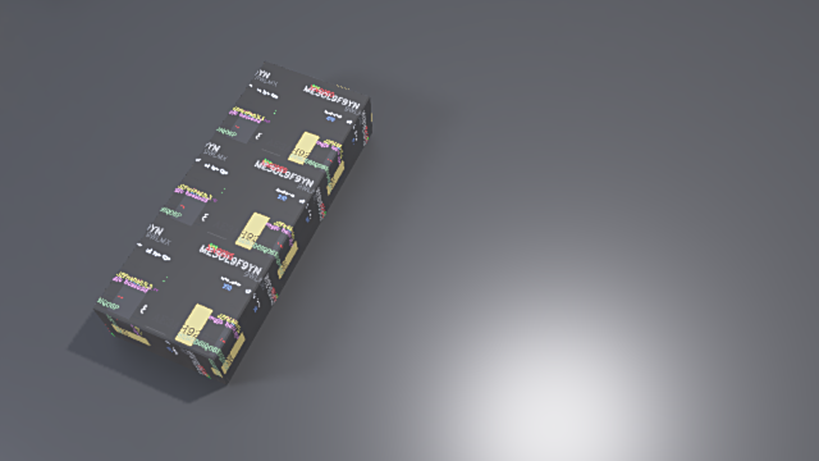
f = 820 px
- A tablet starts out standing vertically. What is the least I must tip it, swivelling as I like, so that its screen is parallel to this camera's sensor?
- 59 degrees.
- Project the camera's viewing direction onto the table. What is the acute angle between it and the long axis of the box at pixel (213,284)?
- 23 degrees.
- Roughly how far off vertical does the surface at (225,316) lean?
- 90 degrees.
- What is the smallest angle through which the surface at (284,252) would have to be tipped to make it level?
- 88 degrees.
